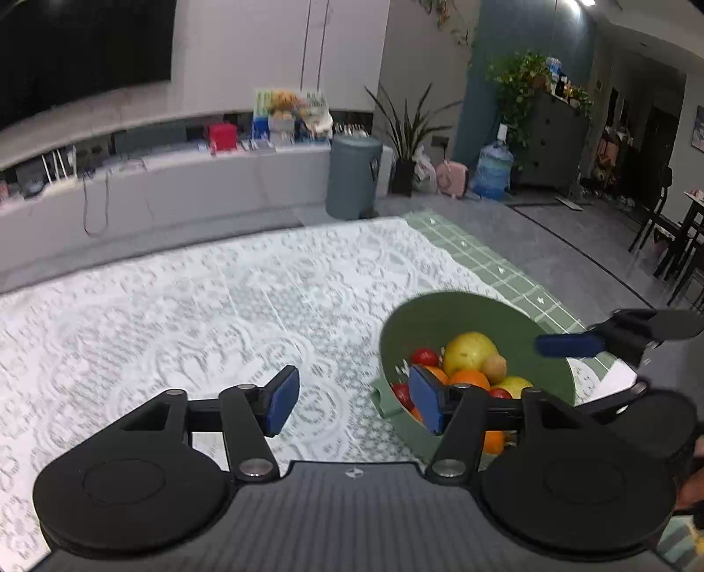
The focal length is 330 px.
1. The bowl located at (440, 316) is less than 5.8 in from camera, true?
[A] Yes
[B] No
B
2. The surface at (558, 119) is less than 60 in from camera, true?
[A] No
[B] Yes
A
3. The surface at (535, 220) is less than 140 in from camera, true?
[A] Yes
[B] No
A
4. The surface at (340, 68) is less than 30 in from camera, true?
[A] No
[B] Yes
A
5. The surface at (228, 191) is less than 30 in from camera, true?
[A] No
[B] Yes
A
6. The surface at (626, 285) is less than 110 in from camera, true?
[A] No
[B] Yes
B
